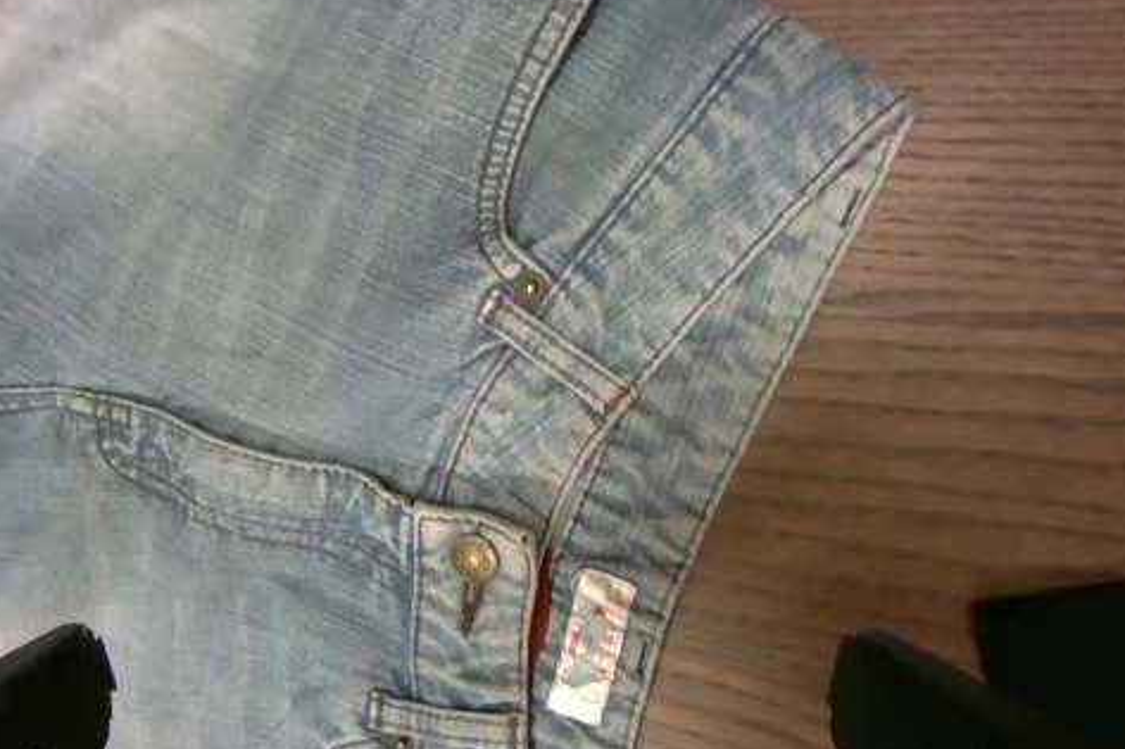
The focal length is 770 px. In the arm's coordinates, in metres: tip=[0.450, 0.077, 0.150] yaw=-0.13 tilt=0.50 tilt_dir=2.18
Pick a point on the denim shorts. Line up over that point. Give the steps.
Denim shorts: at (350, 243)
Where the gripper would land: (642, 468)
Error right in the image ~ -0.103 m
Error up in the image ~ 0.074 m
Image right, in the arm's axes = (cos(yaw), sin(yaw)) = (cos(-0.13), sin(-0.13)) = (0.992, -0.130)
Image up, in the arm's axes = (-sin(yaw), cos(yaw)) = (0.130, 0.992)
Move = error right * image right + error up * image up = -0.103 * (0.992, -0.130) + 0.074 * (0.130, 0.992) = (-0.093, 0.087) m
Target = tip + move = (0.450, 0.077) + (-0.093, 0.087) = (0.357, 0.164) m
Length of the move = sqrt((-0.093)**2 + 0.087**2) = 0.127 m
Lined up before moving (within 0.02 m)? 0.127 >= 0.02, so no
